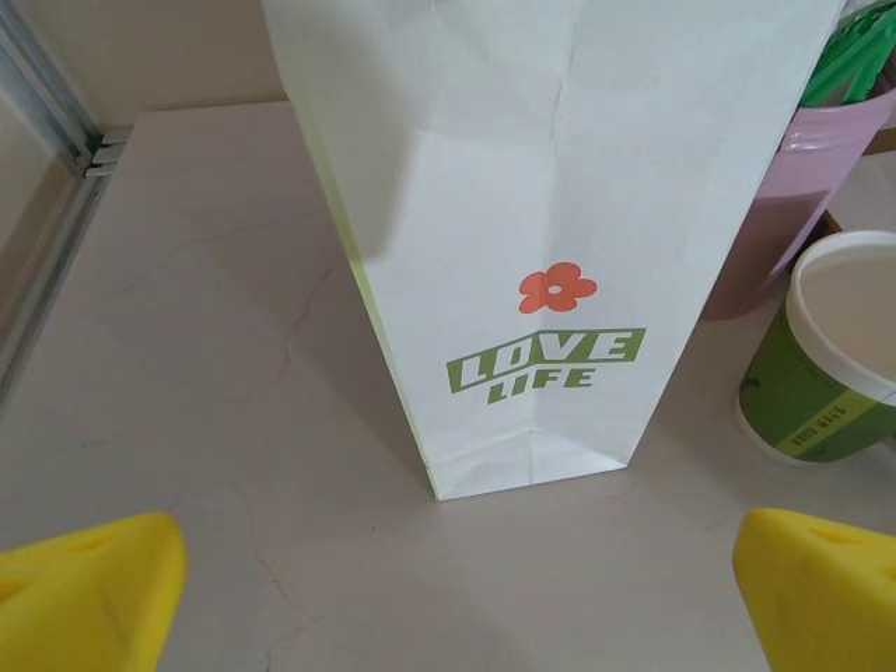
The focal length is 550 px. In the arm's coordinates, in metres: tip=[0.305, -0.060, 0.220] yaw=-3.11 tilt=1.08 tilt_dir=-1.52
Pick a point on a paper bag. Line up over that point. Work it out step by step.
Paper bag: pixel (560, 210)
Going straight down, the gripper lands at: (473, 663)
Offset right in the picture ~ 0.029 m
Offset up in the picture ~ 0.088 m
Picture right, in the arm's axes = (cos(yaw), sin(yaw)) = (cos(-3.11), sin(-3.11)) = (-1.000, -0.032)
Picture up, in the arm's axes = (-sin(yaw), cos(yaw)) = (0.032, -1.000)
Move = offset right * picture right + offset up * picture up = 0.029 * (-1.000, -0.032) + 0.088 * (0.032, -1.000) = (-0.026, -0.089) m
New position = tip + move = (0.305, -0.060) + (-0.026, -0.089) = (0.279, -0.149) m
Distance to move = sqrt((-0.026)**2 + (-0.089)**2) = 0.093 m
Lined up before moving (within 0.02 m)? 0.093 >= 0.02, so no
